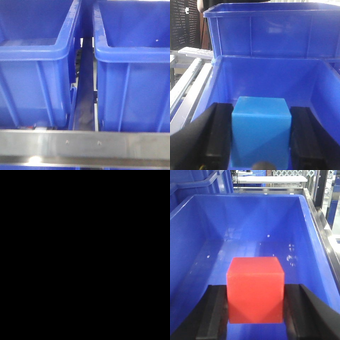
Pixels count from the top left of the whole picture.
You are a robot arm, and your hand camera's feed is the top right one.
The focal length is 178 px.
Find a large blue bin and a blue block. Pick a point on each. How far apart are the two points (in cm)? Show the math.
Large blue bin: at (271, 77), depth ≈ 60.6 cm
Blue block: at (261, 133), depth ≈ 10.7 cm
Difference in the image plane ≈ 6.1 cm
Depth difference = 60.6 - 10.7 = 49.9 cm
Straight-line distance = sqrt(difference in the image plane^2 + depth difference^2) = sqrt(6.1^2 + 49.9^2) = 50.3 cm
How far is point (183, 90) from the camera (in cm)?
73.7
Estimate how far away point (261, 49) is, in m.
0.587
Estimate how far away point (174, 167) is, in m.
0.056
